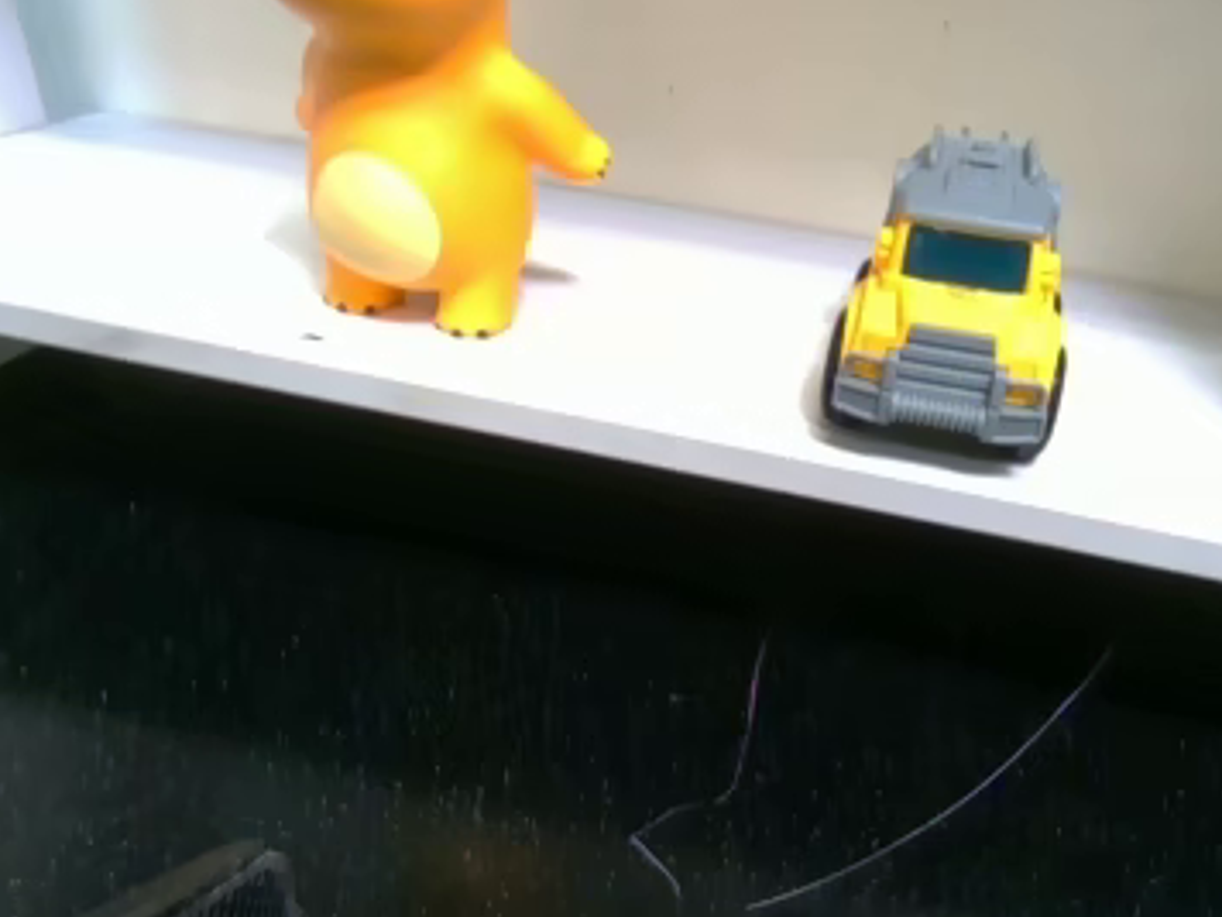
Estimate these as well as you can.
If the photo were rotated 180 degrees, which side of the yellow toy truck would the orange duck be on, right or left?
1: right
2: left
1
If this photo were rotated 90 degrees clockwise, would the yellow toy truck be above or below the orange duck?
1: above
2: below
2
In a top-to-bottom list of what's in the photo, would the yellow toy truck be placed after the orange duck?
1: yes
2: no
1
